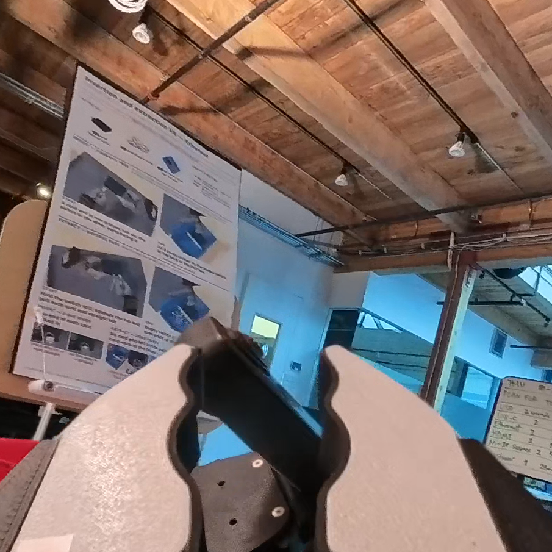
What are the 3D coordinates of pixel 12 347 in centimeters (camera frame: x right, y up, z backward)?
(-29.2, -8.3, -53.2)

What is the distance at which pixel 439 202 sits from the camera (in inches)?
197.54

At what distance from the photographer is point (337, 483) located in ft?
0.254

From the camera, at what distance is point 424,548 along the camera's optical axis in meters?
0.065

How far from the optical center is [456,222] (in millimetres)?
5259

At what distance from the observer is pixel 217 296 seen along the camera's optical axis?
2.454 feet

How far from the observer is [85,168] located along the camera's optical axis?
2.196ft

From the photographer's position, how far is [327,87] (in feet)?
13.572

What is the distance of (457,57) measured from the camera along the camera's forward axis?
3684 millimetres

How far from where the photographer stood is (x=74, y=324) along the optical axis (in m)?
0.586

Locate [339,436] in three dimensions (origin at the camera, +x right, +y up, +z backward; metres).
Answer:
(0.012, -0.032, -0.092)
